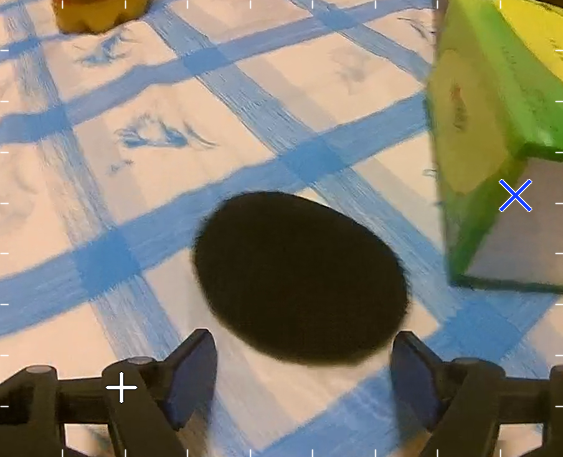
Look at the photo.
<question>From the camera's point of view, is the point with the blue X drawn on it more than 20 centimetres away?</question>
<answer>no</answer>
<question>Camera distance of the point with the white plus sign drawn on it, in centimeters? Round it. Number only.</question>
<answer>9</answer>
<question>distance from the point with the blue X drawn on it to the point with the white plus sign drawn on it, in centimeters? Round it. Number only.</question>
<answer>13</answer>
